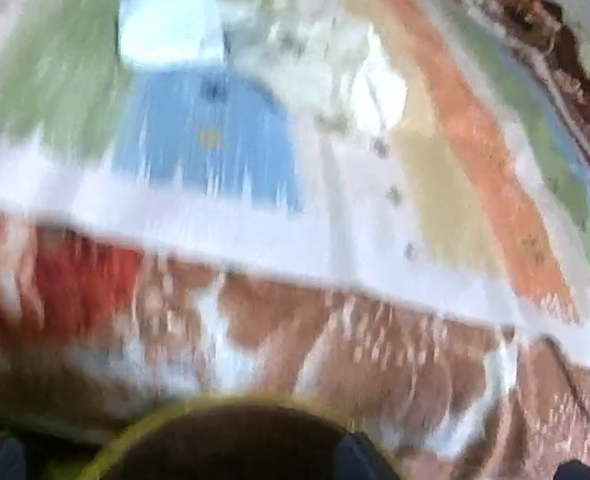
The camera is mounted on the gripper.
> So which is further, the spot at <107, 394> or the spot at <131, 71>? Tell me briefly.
I think the spot at <131, 71>.
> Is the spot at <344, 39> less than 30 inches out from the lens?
yes
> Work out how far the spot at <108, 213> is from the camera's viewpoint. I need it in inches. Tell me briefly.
Roughly 9.4 inches from the viewpoint.
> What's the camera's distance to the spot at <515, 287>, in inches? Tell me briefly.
14.9 inches, roughly.
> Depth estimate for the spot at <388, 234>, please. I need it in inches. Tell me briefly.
The camera is 13.0 inches from the spot at <388, 234>.
